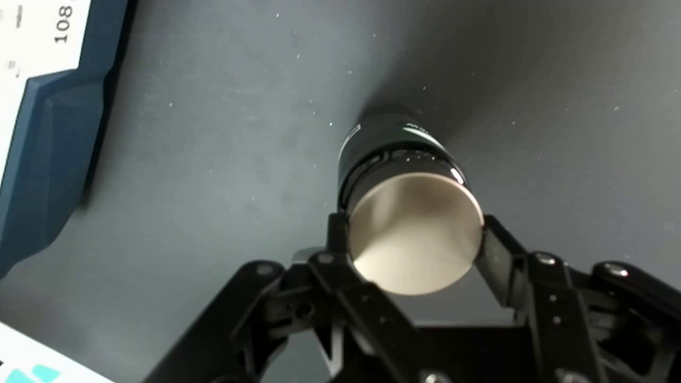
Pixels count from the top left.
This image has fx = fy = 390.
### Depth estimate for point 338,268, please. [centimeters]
12 cm.

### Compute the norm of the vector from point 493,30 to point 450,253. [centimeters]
18 cm.

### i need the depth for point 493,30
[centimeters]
26 cm.

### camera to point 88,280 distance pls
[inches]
15 in.

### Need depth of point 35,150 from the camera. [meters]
0.24 m.

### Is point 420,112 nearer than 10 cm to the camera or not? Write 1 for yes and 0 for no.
0

